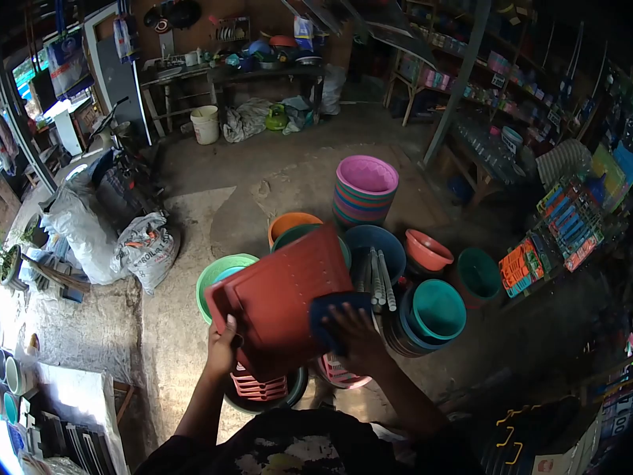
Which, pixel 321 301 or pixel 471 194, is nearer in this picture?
pixel 321 301

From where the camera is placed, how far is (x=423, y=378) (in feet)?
4.233

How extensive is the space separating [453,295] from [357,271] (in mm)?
553

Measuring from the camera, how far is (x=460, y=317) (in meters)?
1.062

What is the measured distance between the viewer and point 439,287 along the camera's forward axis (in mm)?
1170

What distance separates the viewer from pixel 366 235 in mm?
1452

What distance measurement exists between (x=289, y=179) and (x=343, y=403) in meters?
1.788

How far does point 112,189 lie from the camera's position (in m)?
1.294

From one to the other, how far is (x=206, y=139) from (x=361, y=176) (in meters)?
1.669

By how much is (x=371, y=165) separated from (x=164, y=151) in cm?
216.2

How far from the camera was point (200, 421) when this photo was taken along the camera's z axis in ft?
1.013

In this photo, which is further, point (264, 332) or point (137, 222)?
point (137, 222)

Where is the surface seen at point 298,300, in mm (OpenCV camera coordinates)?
(-37, 128, 489)

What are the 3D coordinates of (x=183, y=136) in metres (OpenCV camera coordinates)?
(-1.481, -1.147, 2.278)

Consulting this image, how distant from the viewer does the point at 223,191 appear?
200.0 cm

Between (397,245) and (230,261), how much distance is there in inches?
36.57

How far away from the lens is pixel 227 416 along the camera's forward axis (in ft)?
3.435

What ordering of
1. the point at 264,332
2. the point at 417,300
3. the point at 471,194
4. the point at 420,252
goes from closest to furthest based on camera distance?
the point at 264,332
the point at 417,300
the point at 420,252
the point at 471,194

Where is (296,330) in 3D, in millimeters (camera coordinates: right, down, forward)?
(-41, 196, 487)

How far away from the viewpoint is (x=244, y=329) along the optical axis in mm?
459

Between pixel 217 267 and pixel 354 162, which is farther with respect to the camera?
pixel 354 162

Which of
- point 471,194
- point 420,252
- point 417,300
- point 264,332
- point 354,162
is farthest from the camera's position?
point 471,194

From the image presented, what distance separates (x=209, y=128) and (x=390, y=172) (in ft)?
6.081
